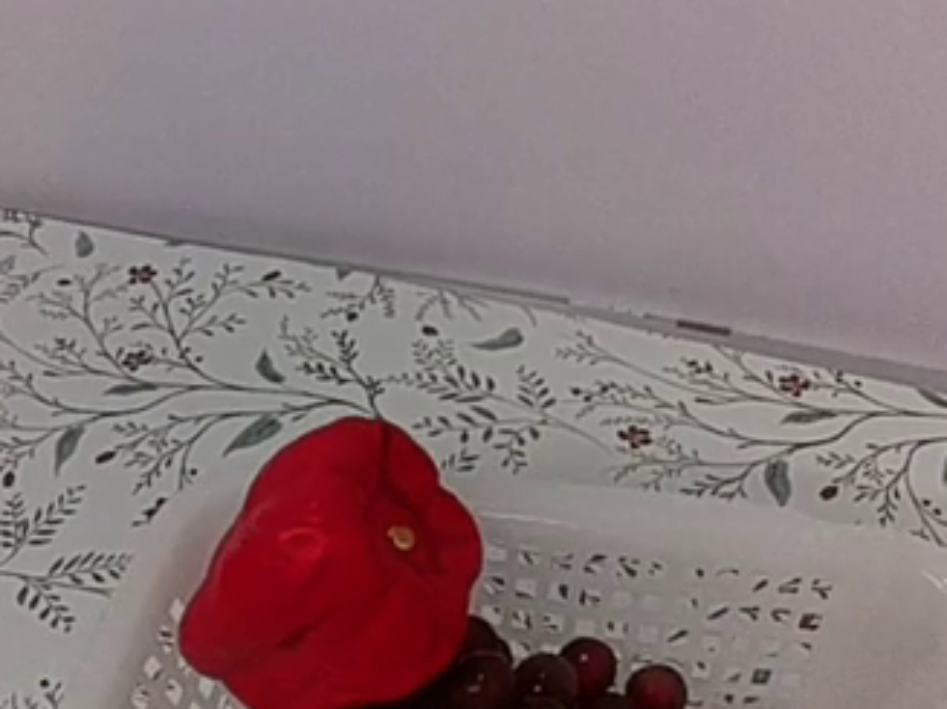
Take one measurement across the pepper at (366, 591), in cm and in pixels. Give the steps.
True size: about 6.7 cm
Edge pixels: (236, 519), (458, 643)
Size in pixels = sqrt((458 - 236)^2 + (643 - 519)^2) = 254 px
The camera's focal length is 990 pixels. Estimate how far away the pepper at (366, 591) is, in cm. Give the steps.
Distance = focal length * true size / size in pixels = 990 * 6.7 / 254 = 26.1 cm
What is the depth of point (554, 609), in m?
0.39
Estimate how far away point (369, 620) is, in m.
0.24
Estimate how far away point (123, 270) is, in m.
0.57
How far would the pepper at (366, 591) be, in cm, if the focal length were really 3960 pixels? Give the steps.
Distance = focal length * true size / size in pixels = 3960 * 6.7 / 254 = 104.5 cm
